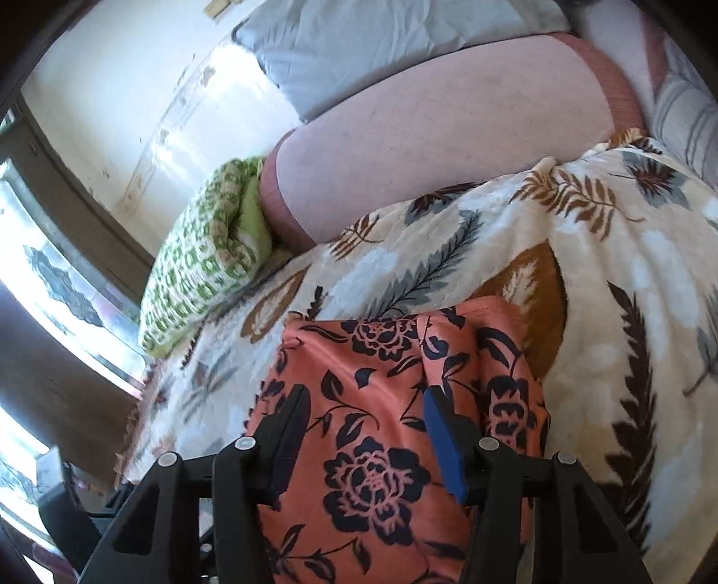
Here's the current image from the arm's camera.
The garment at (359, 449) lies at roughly 16.5 centimetres from the camera.
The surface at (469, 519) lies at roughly 10.3 centimetres from the camera.
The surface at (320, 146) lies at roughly 42.5 centimetres from the camera.
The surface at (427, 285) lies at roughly 28.2 centimetres from the camera.
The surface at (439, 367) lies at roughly 16.7 centimetres from the camera.
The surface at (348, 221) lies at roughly 47.8 centimetres from the camera.
